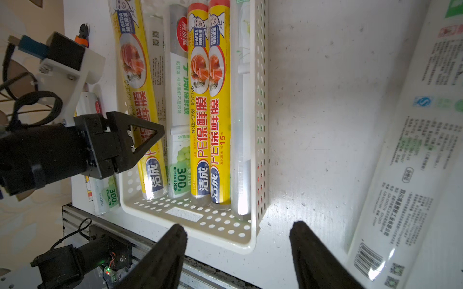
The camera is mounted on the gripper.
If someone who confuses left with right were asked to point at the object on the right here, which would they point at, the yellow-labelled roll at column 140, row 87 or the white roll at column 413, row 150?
The yellow-labelled roll
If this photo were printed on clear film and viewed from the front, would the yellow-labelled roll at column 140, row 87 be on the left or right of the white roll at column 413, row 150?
Left
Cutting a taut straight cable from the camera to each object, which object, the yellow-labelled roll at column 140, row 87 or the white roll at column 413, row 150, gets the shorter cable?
The white roll
